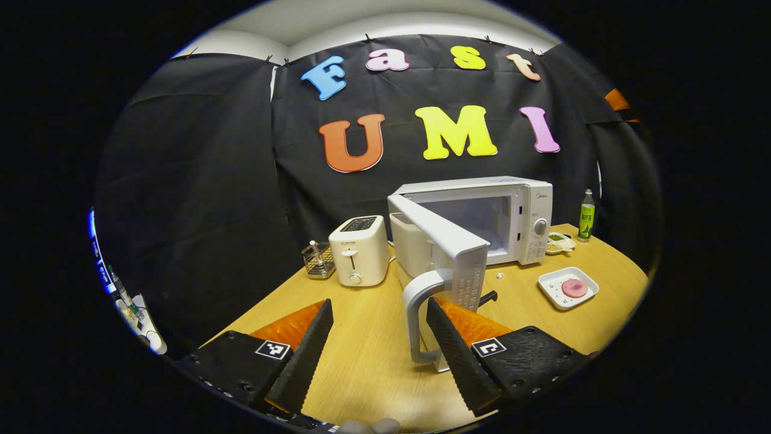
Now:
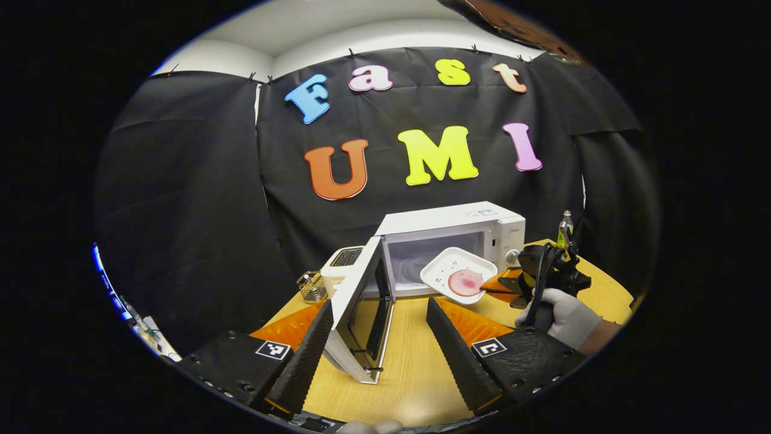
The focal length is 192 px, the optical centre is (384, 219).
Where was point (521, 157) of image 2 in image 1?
[539, 139]
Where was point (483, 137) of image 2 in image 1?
[501, 117]
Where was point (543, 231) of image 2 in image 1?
[562, 215]
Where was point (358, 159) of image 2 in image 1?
[374, 132]
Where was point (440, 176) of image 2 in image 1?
[458, 151]
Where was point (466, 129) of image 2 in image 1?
[484, 109]
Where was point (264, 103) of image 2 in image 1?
[279, 83]
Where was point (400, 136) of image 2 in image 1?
[417, 112]
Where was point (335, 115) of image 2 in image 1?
[351, 92]
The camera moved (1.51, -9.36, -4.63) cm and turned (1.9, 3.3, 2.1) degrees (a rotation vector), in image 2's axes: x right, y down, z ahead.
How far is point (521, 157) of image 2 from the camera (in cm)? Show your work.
Match in image 1: (539, 139)
Lens distortion: too large to triangulate
Depth ≈ 70.7 cm
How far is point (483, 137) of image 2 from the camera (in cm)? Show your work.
Match in image 1: (501, 117)
Lens distortion: too large to triangulate
Depth ≈ 74.2 cm
